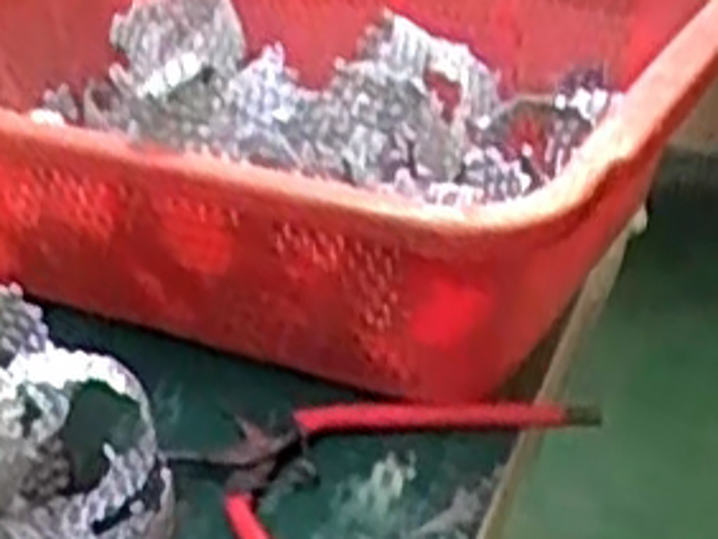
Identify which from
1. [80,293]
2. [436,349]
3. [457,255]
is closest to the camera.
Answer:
[457,255]

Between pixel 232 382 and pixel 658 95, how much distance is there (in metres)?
0.179

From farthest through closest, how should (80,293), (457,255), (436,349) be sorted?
(80,293) → (436,349) → (457,255)

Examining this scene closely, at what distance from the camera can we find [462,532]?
1.587ft

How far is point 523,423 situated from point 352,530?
0.080m

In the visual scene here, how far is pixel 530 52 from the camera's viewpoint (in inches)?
25.84

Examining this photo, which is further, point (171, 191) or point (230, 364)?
point (230, 364)

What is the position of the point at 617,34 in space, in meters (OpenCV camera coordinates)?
(0.107, -0.097, 0.637)

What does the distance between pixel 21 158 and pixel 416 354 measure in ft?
0.517

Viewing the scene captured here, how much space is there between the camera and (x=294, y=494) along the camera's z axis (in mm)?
498

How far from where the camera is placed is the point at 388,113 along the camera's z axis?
534 millimetres

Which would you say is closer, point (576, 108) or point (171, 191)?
point (171, 191)

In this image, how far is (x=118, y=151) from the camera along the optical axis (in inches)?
19.78

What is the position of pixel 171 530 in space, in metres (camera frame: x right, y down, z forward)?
(-0.060, 0.084, 0.477)

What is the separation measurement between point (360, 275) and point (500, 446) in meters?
0.085

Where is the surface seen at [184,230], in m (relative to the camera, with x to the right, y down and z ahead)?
(-0.060, -0.014, 0.518)

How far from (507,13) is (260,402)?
0.715 feet

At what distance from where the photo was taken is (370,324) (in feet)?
1.690

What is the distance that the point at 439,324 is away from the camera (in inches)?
19.90

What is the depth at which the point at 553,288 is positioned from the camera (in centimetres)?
53.7

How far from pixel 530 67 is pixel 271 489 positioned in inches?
9.87

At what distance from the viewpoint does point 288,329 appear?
0.533 metres
